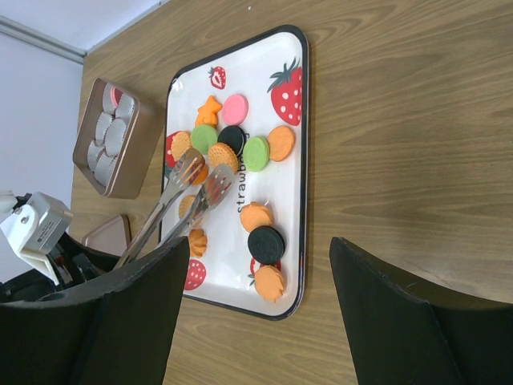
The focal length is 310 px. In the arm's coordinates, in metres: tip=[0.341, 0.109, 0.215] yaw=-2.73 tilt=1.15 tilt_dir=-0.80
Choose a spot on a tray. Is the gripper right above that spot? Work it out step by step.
Tray: at (248, 63)
Where the gripper would land: (385, 232)
Gap right in the picture ≈ -0.168 m
Gap up in the picture ≈ 0.234 m
Picture right, in the arm's axes = (cos(yaw), sin(yaw)) = (cos(-2.73), sin(-2.73)) = (-0.916, -0.400)
Picture up, in the arm's axes = (-sin(yaw), cos(yaw)) = (0.400, -0.916)
Move = gap right × picture right + gap up × picture up = -0.168 × (-0.916, -0.400) + 0.234 × (0.400, -0.916) = (0.247, -0.147) m
New position = tip + move = (0.341, 0.109) + (0.247, -0.147) = (0.588, -0.038) m
Distance to move = √(0.247² + (-0.147)²) = 0.287 m
Lined up (within 0.02 m)? 0.287 ≥ 0.02, so no
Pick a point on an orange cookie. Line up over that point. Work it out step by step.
Orange cookie: at (255, 216)
Where the gripper would land: (385, 232)
Gap right in the picture ≈ -0.145 m
Gap up in the picture ≈ 0.022 m
Picture right, in the arm's axes = (cos(yaw), sin(yaw)) = (cos(-2.73), sin(-2.73)) = (-0.916, -0.400)
Picture up, in the arm's axes = (-sin(yaw), cos(yaw)) = (0.400, -0.916)
Move = gap right × picture right + gap up × picture up = -0.145 × (-0.916, -0.400) + 0.022 × (0.400, -0.916) = (0.142, 0.038) m
New position = tip + move = (0.341, 0.109) + (0.142, 0.038) = (0.483, 0.147) m
Distance to move = √(0.142² + 0.038²) = 0.147 m
Already lined up (within 0.02 m)? 0.147 ≥ 0.02, so no
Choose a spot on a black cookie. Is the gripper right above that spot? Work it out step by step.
Black cookie: at (266, 242)
Where the gripper would land: (385, 232)
Gap right in the picture ≈ -0.128 m
Gap up in the picture ≈ -0.010 m
Picture right, in the arm's axes = (cos(yaw), sin(yaw)) = (cos(-2.73), sin(-2.73)) = (-0.916, -0.400)
Picture up, in the arm's axes = (-sin(yaw), cos(yaw)) = (0.400, -0.916)
Move = gap right × picture right + gap up × picture up = -0.128 × (-0.916, -0.400) + (-0.010) × (0.400, -0.916) = (0.113, 0.060) m
New position = tip + move = (0.341, 0.109) + (0.113, 0.060) = (0.454, 0.169) m
Distance to move = √(0.113² + 0.060²) = 0.128 m
Lined up (within 0.02 m)? 0.128 ≥ 0.02, so no
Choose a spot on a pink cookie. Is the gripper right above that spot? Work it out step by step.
Pink cookie: at (236, 107)
Where the gripper would land: (385, 232)
Gap right in the picture ≈ -0.186 m
Gap up in the picture ≈ 0.173 m
Picture right, in the arm's axes = (cos(yaw), sin(yaw)) = (cos(-2.73), sin(-2.73)) = (-0.916, -0.400)
Picture up, in the arm's axes = (-sin(yaw), cos(yaw)) = (0.400, -0.916)
Move = gap right × picture right + gap up × picture up = -0.186 × (-0.916, -0.400) + 0.173 × (0.400, -0.916) = (0.240, -0.084) m
New position = tip + move = (0.341, 0.109) + (0.240, -0.084) = (0.581, 0.025) m
Distance to move = √(0.240² + (-0.084)²) = 0.254 m
Lined up (within 0.02 m)? 0.254 ≥ 0.02, so no
